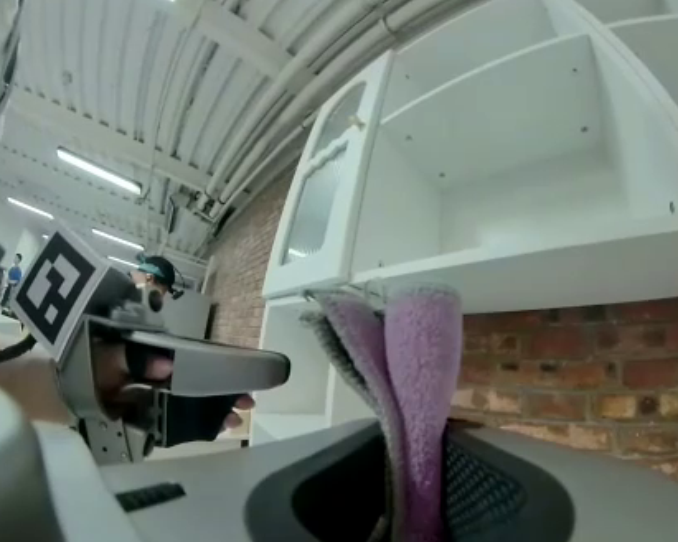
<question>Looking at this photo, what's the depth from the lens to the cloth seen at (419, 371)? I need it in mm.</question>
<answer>About 85 millimetres</answer>
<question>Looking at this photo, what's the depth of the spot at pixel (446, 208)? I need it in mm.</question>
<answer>About 557 millimetres</answer>
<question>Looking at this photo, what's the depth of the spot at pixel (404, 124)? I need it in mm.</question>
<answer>About 430 millimetres</answer>
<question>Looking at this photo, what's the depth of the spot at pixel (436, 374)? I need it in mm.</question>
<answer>About 84 millimetres</answer>
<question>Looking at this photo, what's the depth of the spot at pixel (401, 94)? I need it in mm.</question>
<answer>About 534 millimetres</answer>
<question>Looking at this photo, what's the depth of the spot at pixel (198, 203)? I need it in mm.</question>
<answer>About 3029 millimetres</answer>
